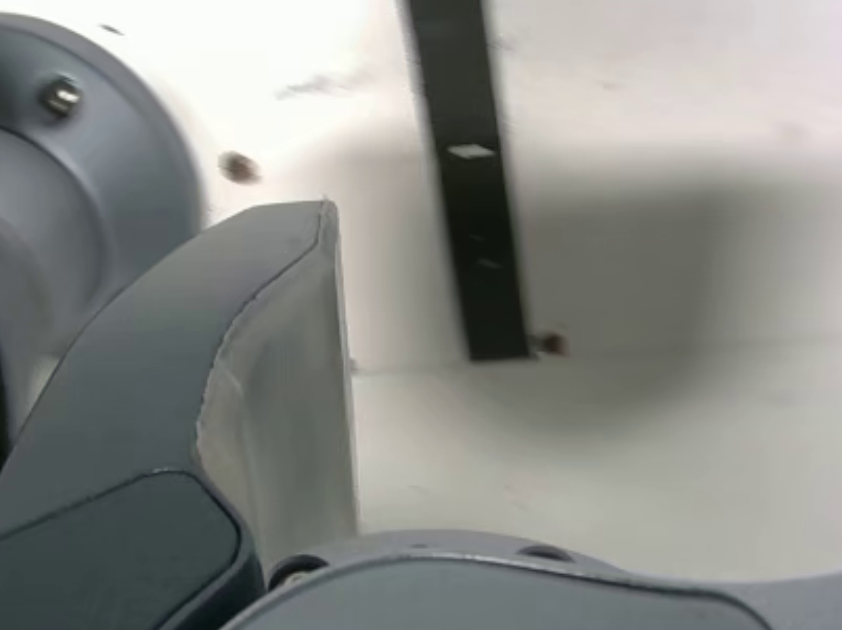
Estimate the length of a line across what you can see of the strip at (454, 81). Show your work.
Physical size ≈ 1.8 cm
Edge pixels: (419, 86), (492, 76)
Size in pixels = √((492 - 419)² + (86 - 76)²) = 74 px
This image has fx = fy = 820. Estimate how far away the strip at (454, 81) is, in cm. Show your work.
Distance = focal length × physical size / size in pixels = 820 × 1.8 / 74 = 19.9 cm
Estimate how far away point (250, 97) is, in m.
0.21
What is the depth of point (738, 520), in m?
0.26
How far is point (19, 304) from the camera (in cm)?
18.4
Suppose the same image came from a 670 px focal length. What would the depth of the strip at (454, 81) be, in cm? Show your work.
Distance = focal length × physical size / size in pixels = 670 × 1.8 / 74 = 16.3 cm
